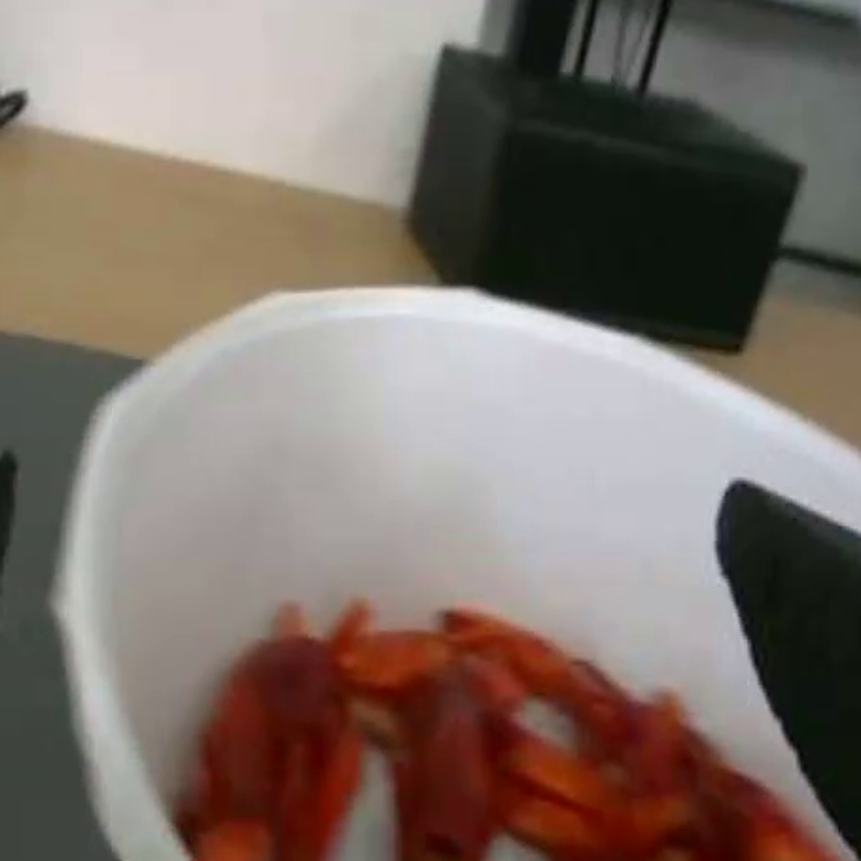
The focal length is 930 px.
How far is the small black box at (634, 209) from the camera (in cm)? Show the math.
Real span ≈ 22.5 cm
Edges: (423, 154), (776, 246)
Apparent span = sqrt((776 - 423)^2 + (246 - 154)^2) = 365 px
Depth = focal length * real span / apparent span = 930 * 22.5 / 365 = 57.3 cm
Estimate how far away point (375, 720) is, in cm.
26.4
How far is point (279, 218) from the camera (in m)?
0.625
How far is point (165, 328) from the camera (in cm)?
47.5
